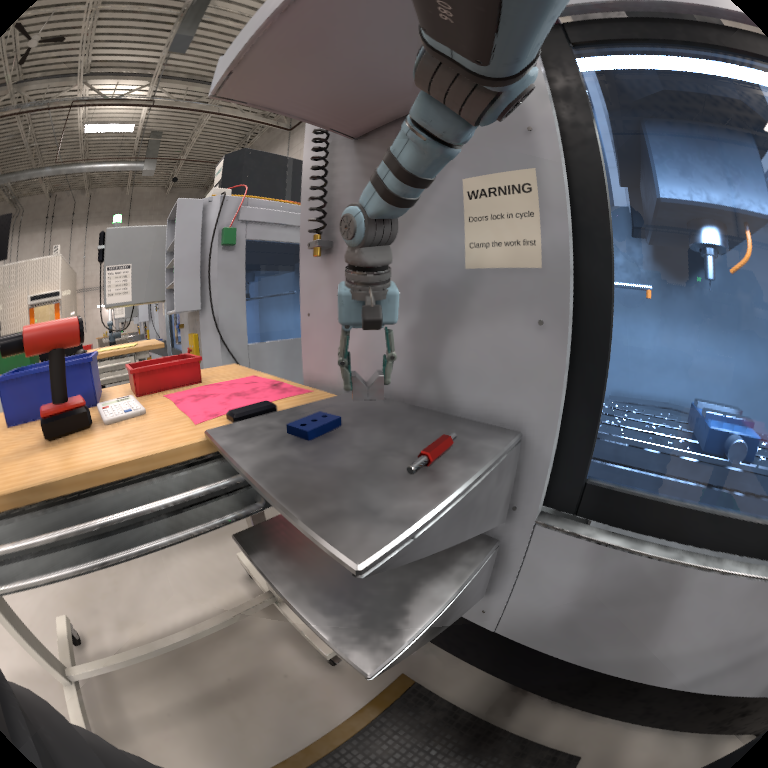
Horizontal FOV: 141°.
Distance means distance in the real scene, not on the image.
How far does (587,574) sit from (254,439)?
56.5cm

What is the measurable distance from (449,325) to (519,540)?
1.256 ft

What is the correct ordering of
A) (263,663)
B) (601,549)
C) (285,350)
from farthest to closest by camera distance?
(285,350), (263,663), (601,549)

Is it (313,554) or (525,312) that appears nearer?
(525,312)

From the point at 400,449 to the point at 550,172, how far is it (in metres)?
0.430

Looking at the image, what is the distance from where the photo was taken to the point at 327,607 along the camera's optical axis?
348 millimetres

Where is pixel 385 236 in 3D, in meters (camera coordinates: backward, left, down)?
(-0.364, -0.002, -0.186)

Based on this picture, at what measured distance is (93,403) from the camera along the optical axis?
53.5 centimetres

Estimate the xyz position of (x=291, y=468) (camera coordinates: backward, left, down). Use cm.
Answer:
(-33.2, 10.4, 9.5)

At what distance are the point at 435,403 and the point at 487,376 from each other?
0.365 ft

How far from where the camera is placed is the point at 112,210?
22.923 ft

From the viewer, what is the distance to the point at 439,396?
52.1 cm

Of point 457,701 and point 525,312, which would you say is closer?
point 525,312

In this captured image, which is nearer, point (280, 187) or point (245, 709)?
point (245, 709)

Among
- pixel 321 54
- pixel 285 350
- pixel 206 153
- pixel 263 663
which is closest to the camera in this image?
pixel 321 54

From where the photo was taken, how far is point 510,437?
1.341ft

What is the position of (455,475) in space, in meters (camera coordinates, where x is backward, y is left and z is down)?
(-0.318, -0.076, 0.098)

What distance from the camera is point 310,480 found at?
1.014 feet

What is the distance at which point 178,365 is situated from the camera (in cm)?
71.1

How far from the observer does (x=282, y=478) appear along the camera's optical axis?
0.310 metres

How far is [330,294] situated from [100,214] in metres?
13.130

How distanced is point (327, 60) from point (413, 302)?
17.04 inches

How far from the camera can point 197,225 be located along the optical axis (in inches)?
47.60
